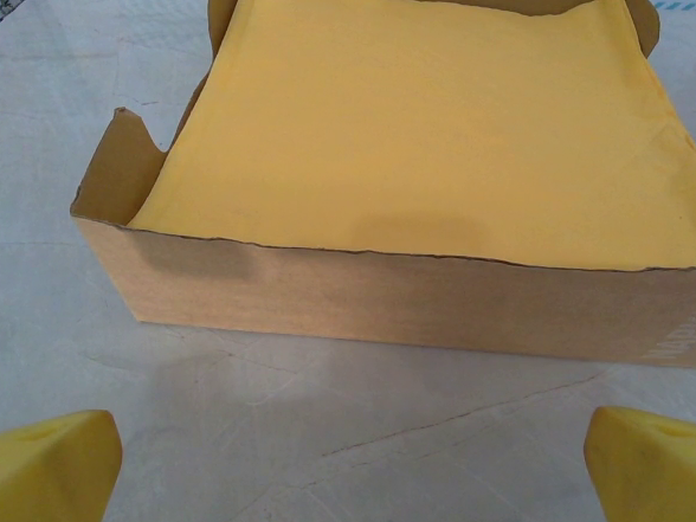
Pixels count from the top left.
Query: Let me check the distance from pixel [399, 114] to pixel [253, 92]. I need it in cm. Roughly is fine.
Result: 7 centimeters
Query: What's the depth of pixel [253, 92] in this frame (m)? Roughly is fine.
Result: 0.21 meters
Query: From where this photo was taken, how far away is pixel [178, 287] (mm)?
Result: 145 millimeters
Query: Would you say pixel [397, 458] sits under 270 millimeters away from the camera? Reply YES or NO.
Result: YES
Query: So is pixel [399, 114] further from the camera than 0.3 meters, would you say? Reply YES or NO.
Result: NO
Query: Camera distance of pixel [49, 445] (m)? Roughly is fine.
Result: 0.07 meters
